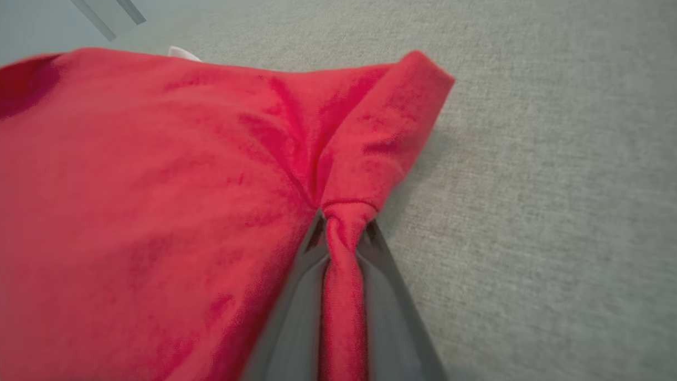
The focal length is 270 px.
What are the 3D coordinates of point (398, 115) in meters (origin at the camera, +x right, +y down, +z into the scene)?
(0.020, -0.024, 0.089)

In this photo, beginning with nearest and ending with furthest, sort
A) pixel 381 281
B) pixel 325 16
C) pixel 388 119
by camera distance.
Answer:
1. pixel 381 281
2. pixel 388 119
3. pixel 325 16

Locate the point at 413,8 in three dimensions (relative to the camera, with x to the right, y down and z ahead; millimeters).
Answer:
(49, -119, 175)

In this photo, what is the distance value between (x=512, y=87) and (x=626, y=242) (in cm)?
7.1

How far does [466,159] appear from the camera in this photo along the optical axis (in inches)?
4.11

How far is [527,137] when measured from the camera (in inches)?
4.02

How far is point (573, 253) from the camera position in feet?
0.261

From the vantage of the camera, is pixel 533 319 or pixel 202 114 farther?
pixel 202 114

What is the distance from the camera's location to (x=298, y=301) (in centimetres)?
6.3

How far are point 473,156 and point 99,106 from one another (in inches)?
6.01

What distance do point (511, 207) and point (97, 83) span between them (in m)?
0.179

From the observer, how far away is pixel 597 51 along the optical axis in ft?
0.376

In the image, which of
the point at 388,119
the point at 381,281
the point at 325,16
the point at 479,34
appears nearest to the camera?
the point at 381,281

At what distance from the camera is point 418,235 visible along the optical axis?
95 millimetres

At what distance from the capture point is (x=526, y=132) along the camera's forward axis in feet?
0.339

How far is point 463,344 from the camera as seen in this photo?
77 mm

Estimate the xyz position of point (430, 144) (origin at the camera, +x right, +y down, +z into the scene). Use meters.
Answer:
(0.038, -0.019, 0.112)

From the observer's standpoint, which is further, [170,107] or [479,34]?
[479,34]

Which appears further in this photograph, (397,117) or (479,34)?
(479,34)

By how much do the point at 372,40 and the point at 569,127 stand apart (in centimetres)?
11.4

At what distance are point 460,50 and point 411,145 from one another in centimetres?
8.2

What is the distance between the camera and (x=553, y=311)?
0.244 feet

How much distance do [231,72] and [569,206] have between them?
0.447 feet
